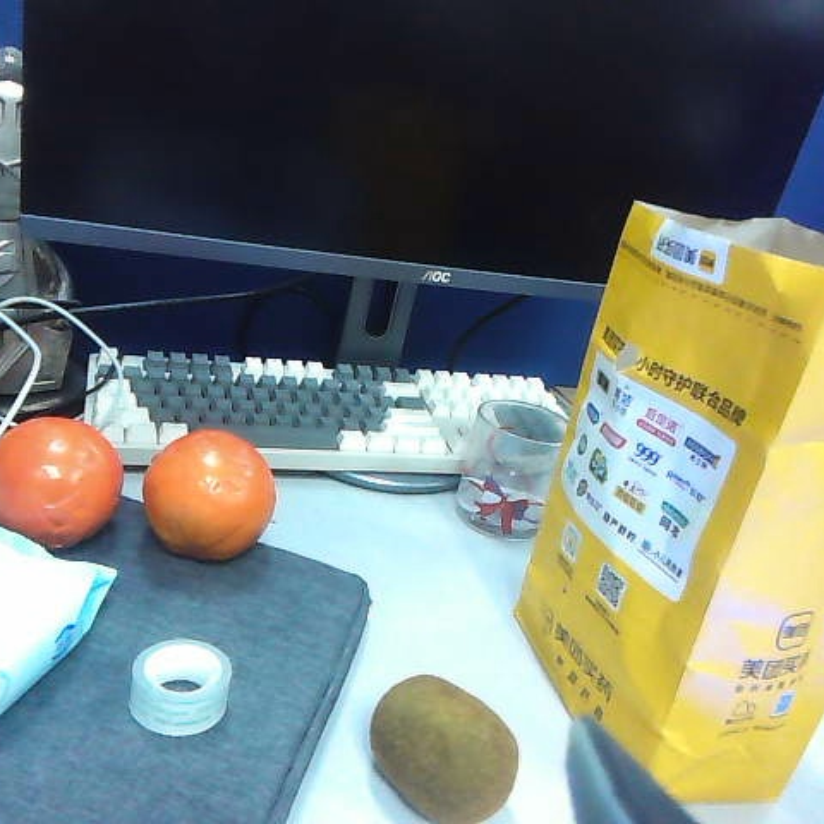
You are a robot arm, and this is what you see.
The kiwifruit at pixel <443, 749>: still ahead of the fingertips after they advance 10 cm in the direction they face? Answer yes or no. Yes.
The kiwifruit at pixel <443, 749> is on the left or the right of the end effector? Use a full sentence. Compared with the jaws, the kiwifruit at pixel <443, 749> is off to the right.
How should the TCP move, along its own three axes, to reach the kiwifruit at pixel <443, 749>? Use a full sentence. Go 5.3 cm to the right, 22.8 cm down and 17.5 cm forward.
